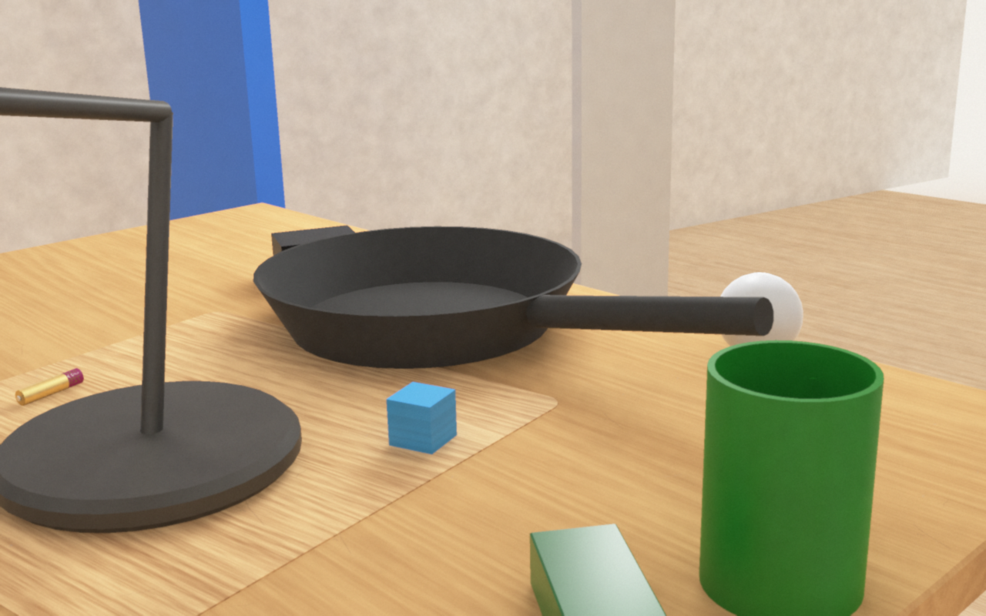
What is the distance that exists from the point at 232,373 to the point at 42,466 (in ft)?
0.598

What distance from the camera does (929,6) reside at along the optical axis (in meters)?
5.015

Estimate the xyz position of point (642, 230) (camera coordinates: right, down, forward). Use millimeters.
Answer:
(454, -234, 3330)

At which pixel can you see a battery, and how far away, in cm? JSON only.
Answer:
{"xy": [48, 386], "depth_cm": 69.7}

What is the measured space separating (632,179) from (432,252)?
7.858 ft

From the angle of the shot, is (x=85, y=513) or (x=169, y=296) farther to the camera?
(x=169, y=296)

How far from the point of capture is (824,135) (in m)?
4.862

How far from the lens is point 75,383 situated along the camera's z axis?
0.713 m

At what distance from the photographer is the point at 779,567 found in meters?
0.439

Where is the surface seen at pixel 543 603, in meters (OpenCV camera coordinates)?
(0.021, 0.122, 0.452)

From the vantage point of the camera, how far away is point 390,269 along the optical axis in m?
0.910

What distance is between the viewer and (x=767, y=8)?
4498 millimetres

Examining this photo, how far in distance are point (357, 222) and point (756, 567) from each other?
338.2 centimetres

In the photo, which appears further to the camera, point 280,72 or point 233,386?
point 280,72

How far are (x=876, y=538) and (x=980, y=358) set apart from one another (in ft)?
9.182

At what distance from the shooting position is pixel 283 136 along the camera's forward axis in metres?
3.537

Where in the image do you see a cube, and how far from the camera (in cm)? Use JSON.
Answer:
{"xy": [421, 417], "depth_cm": 60.3}

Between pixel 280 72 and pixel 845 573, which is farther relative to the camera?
pixel 280 72

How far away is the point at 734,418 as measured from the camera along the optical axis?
433 mm
